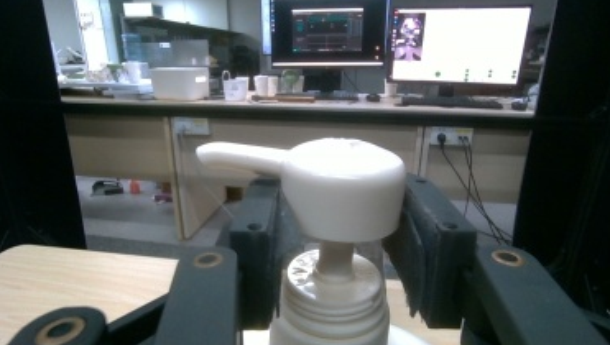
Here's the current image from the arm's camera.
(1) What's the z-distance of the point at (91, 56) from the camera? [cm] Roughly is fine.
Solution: approximately 511 centimetres
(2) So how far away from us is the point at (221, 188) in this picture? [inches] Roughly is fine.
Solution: approximately 78 inches
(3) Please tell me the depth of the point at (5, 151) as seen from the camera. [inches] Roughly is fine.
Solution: approximately 51 inches
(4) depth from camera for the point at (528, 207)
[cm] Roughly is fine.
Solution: approximately 124 centimetres
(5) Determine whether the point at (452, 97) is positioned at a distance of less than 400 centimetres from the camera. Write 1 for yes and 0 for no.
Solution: 1
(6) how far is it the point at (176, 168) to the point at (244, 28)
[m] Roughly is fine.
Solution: approximately 3.58 metres
